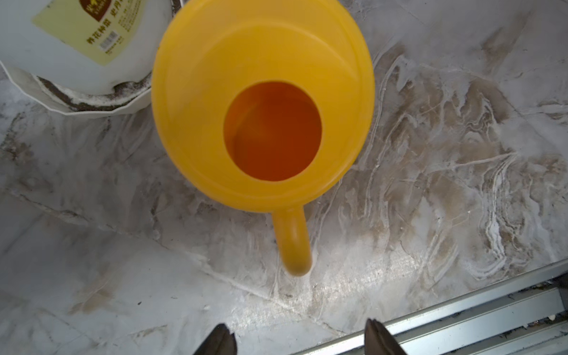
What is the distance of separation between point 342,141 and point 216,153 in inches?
2.09

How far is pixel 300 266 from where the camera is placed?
0.377ft

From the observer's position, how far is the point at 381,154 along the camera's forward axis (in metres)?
0.213

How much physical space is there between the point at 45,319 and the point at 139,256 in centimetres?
10.3

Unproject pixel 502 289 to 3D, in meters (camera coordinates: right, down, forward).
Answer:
(0.198, 0.095, 0.195)

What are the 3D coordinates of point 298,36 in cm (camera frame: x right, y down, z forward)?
(0.6, -5.3, 10.1)

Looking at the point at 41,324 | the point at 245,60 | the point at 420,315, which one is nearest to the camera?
the point at 245,60

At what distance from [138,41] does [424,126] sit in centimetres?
24.4

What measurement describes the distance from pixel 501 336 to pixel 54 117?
0.448m

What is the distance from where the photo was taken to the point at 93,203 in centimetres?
23.0

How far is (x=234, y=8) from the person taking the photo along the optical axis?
103 millimetres

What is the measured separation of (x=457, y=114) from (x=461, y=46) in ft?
0.186

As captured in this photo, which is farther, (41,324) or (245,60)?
(41,324)

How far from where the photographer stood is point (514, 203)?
0.200 metres

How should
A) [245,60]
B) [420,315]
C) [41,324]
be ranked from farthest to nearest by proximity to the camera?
1. [41,324]
2. [420,315]
3. [245,60]

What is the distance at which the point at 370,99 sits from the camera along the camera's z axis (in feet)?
0.329

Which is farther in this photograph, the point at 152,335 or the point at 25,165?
the point at 25,165

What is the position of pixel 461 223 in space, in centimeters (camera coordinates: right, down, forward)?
(16.1, 3.9, 20.3)

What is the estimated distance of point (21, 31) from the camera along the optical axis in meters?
0.154

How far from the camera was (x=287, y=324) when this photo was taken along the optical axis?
20.8 cm

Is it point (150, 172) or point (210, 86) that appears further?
point (150, 172)

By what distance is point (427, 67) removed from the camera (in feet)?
0.708

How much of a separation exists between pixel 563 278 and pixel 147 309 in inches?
14.86
